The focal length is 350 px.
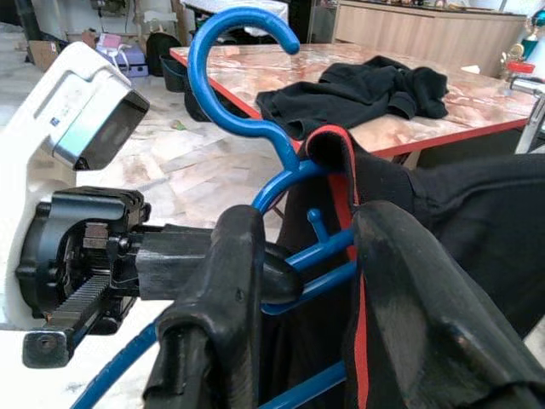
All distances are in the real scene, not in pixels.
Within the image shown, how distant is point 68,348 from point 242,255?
0.083 m

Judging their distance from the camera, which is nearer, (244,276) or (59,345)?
(244,276)

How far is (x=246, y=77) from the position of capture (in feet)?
2.835

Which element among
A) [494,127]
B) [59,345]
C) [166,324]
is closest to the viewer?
[166,324]

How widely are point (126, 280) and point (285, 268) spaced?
0.068m

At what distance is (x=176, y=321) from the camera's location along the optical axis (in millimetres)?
62

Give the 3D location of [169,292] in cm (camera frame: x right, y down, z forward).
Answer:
(-4.3, 3.8, 14.3)

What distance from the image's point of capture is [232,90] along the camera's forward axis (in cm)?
80.6

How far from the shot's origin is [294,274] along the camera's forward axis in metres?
0.139

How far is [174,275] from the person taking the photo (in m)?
0.140

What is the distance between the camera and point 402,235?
2.95 inches

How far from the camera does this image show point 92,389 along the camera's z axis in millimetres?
133

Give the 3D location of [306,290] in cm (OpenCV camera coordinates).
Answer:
(1.5, 3.8, 14.7)

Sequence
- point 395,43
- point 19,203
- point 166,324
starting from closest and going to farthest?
point 166,324 < point 19,203 < point 395,43

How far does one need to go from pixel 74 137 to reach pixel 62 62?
0.094 feet

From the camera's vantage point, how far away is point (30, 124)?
134 millimetres

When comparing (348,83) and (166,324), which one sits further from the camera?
(348,83)

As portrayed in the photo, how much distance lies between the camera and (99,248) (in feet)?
0.473

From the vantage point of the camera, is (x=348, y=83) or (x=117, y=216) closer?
(x=117, y=216)

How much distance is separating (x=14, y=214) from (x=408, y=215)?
0.141m

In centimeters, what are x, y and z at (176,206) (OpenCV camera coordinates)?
(-35.6, 2.0, 128.2)

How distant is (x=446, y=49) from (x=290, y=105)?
724mm
